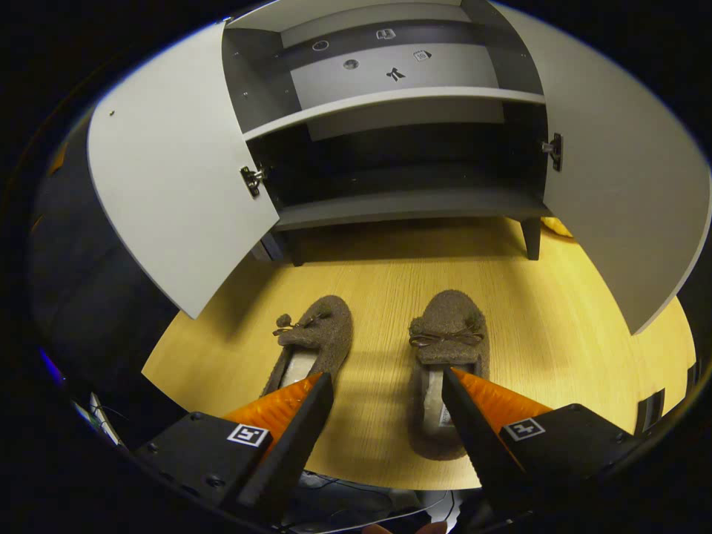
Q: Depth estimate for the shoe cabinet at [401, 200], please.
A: 36.3cm
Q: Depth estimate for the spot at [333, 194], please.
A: 45.9cm
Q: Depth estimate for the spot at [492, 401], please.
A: 8.8cm
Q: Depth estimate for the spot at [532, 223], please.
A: 31.3cm
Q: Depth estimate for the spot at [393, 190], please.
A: 40.6cm
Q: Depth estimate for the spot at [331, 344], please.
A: 26.5cm
